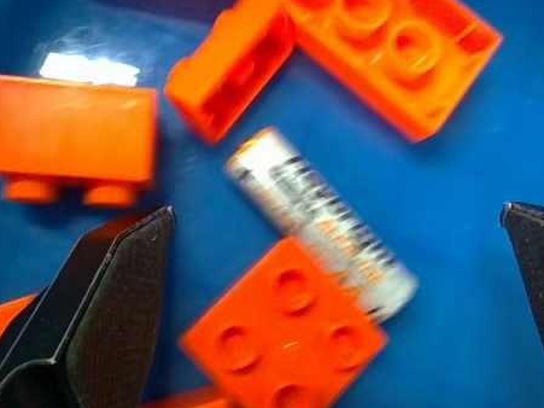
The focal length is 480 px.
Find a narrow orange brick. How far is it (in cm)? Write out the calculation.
Pixel: (230, 58)
Edges: (185, 116), (282, 6)
Size in the image = √((282 - 185)² + (116 - 6)²) = 147 px
Real size ≈ 3.2 cm
Distance = focal length × real size / size in the image = 480 × 3.2 / 147 = 10.4 cm
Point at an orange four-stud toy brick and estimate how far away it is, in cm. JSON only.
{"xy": [285, 338], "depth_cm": 9.3}
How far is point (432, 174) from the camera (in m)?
0.119
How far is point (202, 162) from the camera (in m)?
0.110
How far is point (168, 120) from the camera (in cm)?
10.9
